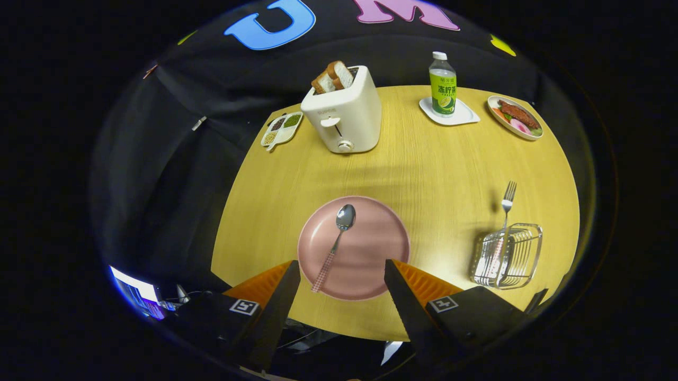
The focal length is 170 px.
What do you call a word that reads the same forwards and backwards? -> It is called a palindrome.
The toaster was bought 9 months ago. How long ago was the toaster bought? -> 9 months ago
Let me check the distance from the green bottle at pixel column 442, row 84 to the small divided dish at pixel column 281, row 128. Measure in centimetres. Roughly is fine. -> about 53 centimeters
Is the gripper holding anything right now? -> No, its jaws are open and nothing is between their tips.
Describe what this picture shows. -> A wide-angle view from above an open gripper shows a wooden table with a spoon on a pink plate, a white toaster with bread in it, a bottle, a wire basket with a fork, and some small dishes.
